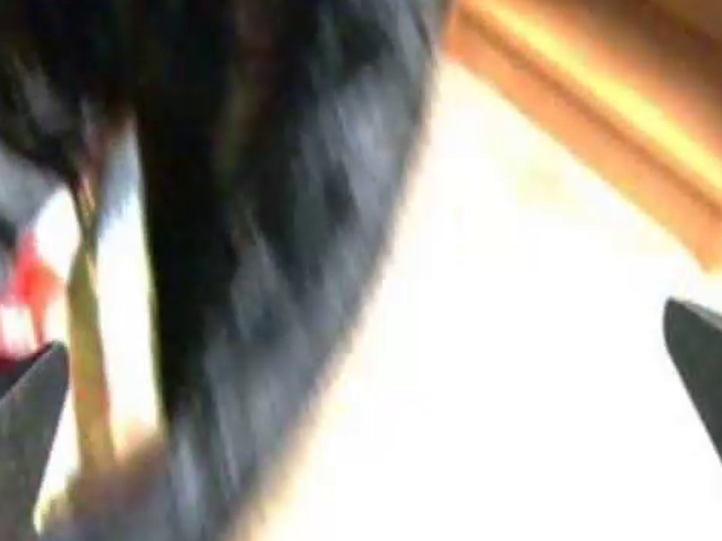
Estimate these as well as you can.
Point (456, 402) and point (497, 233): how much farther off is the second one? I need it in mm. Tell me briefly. By about 152 mm.
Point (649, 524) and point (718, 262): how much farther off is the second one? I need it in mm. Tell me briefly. By about 228 mm.
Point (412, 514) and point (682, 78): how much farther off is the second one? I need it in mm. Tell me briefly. By about 370 mm.
